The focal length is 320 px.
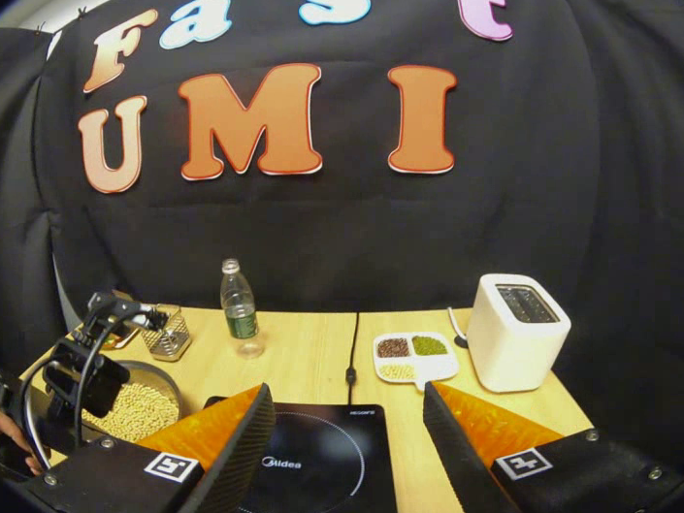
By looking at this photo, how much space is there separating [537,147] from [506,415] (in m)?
0.684

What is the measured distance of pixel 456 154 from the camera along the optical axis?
567 mm

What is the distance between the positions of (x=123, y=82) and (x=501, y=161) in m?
0.888

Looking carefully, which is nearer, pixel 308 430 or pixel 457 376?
pixel 308 430

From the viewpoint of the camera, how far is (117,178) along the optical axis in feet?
1.818

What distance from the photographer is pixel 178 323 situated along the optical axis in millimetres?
611

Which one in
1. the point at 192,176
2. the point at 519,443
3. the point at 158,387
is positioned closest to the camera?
the point at 519,443

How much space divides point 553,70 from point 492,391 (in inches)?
31.83

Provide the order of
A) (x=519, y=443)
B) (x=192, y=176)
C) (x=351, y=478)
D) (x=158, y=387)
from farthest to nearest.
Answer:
(x=192, y=176)
(x=158, y=387)
(x=351, y=478)
(x=519, y=443)

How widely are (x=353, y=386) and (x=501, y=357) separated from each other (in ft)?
0.837

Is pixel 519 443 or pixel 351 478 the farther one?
pixel 351 478

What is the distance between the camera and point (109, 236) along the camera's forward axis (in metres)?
0.624

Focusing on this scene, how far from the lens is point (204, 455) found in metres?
0.075

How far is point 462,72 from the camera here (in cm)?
49.3

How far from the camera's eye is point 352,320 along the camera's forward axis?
2.318ft

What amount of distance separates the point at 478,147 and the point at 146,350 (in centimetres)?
87.1

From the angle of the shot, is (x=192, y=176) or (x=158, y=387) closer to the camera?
(x=158, y=387)

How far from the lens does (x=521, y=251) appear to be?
663mm

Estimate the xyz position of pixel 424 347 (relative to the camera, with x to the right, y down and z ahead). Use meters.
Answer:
(0.163, 0.205, 0.573)

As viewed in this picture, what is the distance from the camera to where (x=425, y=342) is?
0.590m

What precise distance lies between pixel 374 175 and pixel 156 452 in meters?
0.589

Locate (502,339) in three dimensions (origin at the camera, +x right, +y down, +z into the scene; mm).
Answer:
(229, 137, 387)

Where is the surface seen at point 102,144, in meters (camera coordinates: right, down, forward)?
(-0.569, -0.299, 0.518)
